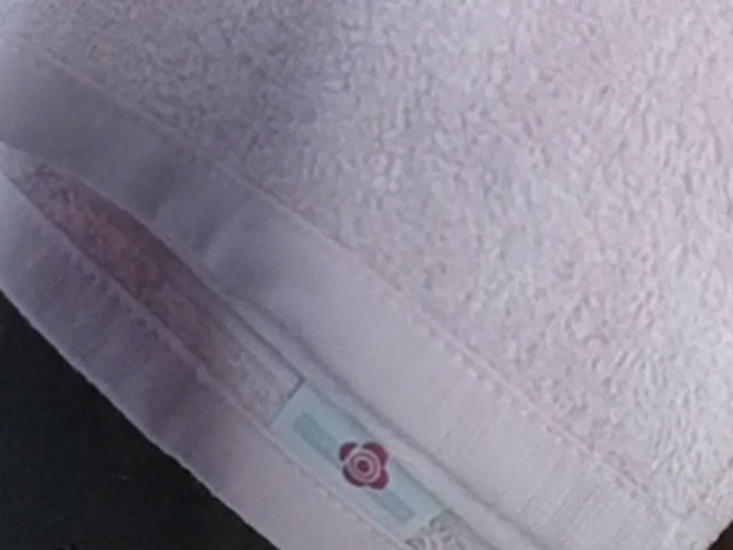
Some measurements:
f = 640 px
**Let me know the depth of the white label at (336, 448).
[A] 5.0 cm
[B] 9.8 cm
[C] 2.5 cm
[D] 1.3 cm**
[B]

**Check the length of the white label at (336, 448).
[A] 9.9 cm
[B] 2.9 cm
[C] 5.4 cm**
[B]

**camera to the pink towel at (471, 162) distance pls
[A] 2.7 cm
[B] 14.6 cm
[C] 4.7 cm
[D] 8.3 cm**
[D]

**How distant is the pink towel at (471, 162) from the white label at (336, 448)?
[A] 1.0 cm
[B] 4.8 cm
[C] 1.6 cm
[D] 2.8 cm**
[B]

